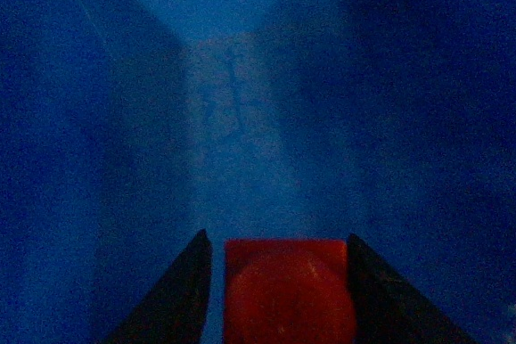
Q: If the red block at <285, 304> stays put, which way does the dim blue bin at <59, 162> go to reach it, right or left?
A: right
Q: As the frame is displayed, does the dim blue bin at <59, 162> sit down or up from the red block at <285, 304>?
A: up
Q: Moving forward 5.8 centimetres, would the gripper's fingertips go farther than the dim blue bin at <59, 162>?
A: no
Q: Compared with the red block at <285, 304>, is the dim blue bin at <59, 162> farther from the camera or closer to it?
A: farther
